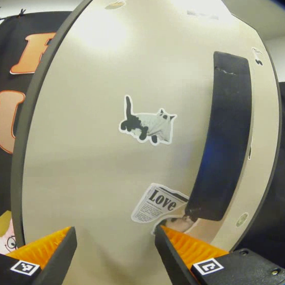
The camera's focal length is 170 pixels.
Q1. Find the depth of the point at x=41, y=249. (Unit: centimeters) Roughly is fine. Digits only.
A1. 8

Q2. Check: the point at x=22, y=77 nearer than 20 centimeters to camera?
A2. No.

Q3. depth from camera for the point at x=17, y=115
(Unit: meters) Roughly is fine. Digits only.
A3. 0.53

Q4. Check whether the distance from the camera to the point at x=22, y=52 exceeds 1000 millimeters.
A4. No.

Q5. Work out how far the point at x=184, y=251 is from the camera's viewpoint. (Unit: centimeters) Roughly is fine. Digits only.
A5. 9

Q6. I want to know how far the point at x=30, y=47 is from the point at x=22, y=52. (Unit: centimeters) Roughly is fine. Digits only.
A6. 4

